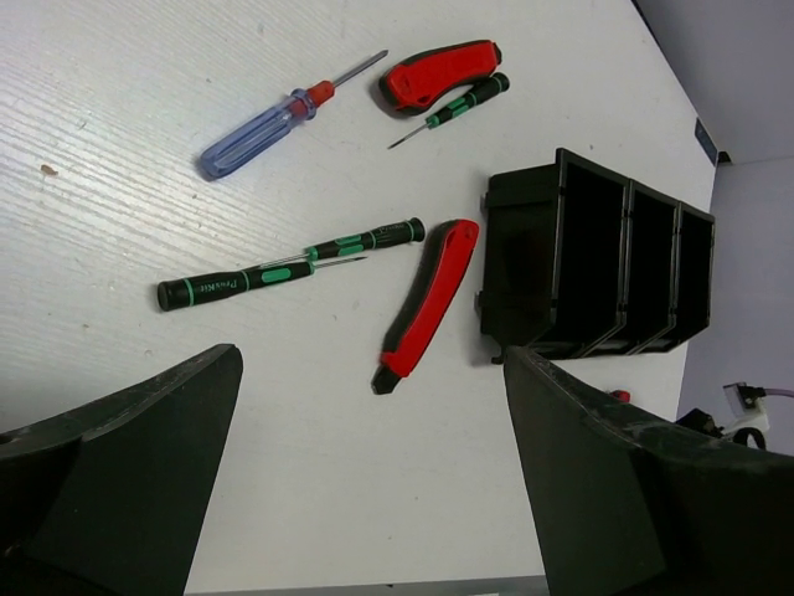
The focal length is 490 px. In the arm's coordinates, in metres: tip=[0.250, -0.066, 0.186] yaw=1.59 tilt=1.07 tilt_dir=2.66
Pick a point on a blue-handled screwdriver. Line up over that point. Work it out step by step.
Blue-handled screwdriver: at (236, 149)
Where the gripper would land: (180, 330)
Offset right in the image ≈ 0.025 m
Offset up in the image ≈ 0.106 m
Image right, in the arm's axes = (cos(yaw), sin(yaw)) = (cos(1.59), sin(1.59)) = (-0.019, 1.000)
Image up, in the arm's axes = (-sin(yaw), cos(yaw)) = (-1.000, -0.019)
Move = offset right * image right + offset up * image up = 0.025 * (-0.019, 1.000) + 0.106 * (-1.000, -0.019) = (-0.106, 0.023) m
Goal = tip + move = (0.250, -0.066) + (-0.106, 0.023) = (0.144, -0.043) m
Length of the move = sqrt((-0.106)^2 + 0.023^2) = 0.108 m
Already lined up (within 0.02 m)? 0.108 >= 0.02, so no
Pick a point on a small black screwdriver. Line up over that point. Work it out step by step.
Small black screwdriver: at (182, 292)
Where the gripper would land: (180, 330)
Offset right in the image ≈ -0.003 m
Offset up in the image ≈ 0.022 m
Image right, in the arm's axes = (cos(yaw), sin(yaw)) = (cos(1.59), sin(1.59)) = (-0.019, 1.000)
Image up, in the arm's axes = (-sin(yaw), cos(yaw)) = (-1.000, -0.019)
Move = offset right * image right + offset up * image up = -0.003 * (-0.019, 1.000) + 0.022 * (-1.000, -0.019) = (-0.022, -0.003) m
Goal = tip + move = (0.250, -0.066) + (-0.022, -0.003) = (0.228, -0.069) m
Length of the move = sqrt((-0.022)^2 + (-0.003)^2) = 0.022 m
Already lined up (within 0.02 m)? 0.022 >= 0.02, so no
